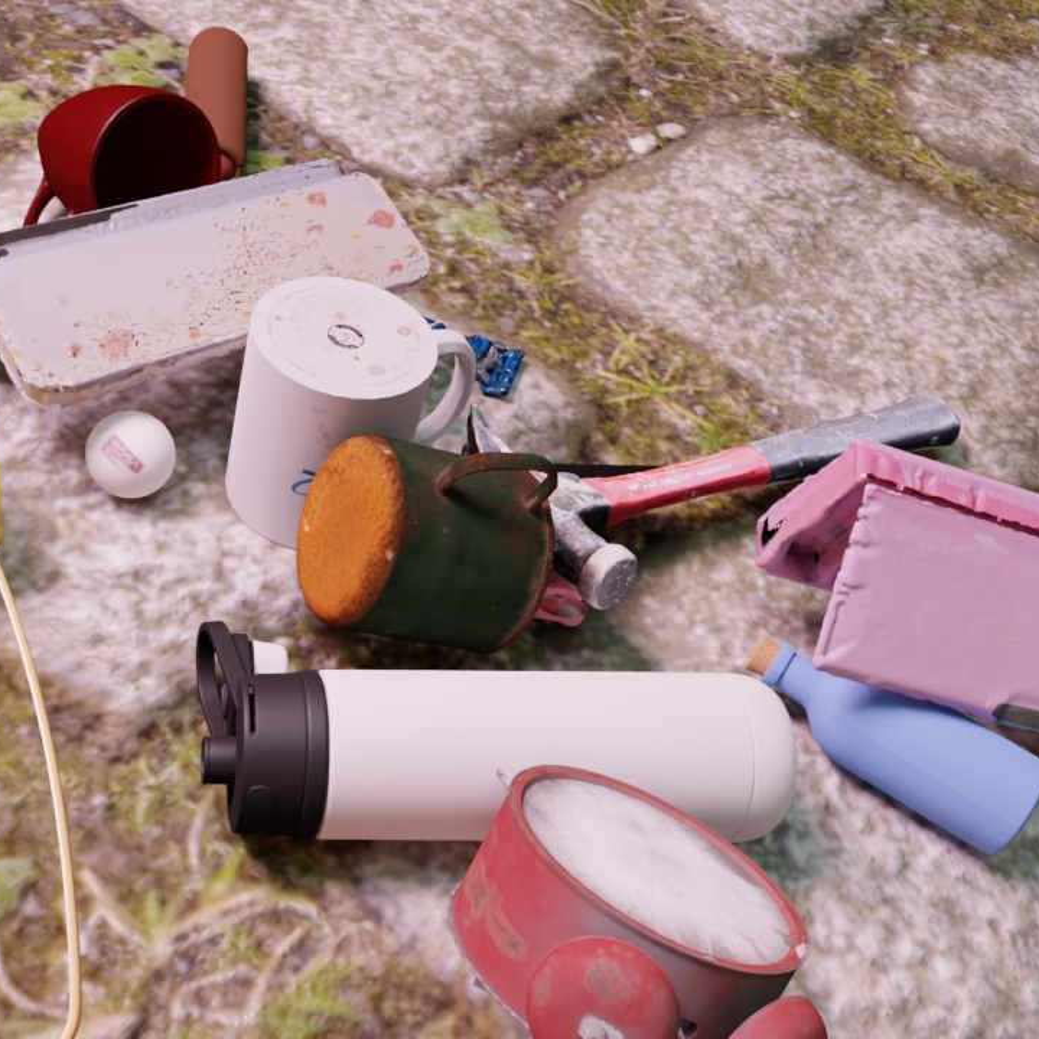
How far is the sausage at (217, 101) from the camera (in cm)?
83.1
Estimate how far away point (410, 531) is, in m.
0.513
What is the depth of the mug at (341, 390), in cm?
62.0
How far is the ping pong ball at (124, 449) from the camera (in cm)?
60.5
